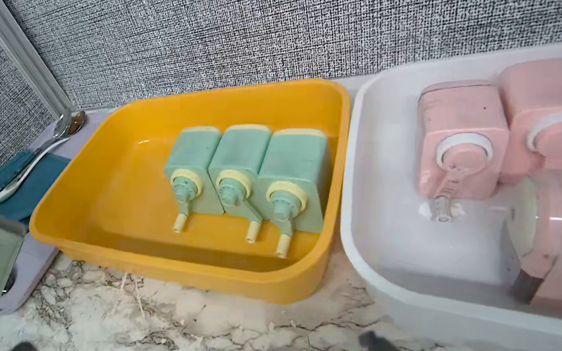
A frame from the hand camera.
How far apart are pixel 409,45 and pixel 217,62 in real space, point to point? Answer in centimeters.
I'd say 29.9 cm.

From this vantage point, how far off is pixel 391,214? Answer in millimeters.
352 mm from the camera.

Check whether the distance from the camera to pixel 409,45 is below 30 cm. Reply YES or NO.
NO.

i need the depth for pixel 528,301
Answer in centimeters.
Around 27.7 cm.

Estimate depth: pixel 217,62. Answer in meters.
0.596 m from the camera.

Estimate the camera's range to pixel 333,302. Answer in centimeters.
That's 30.6 cm.

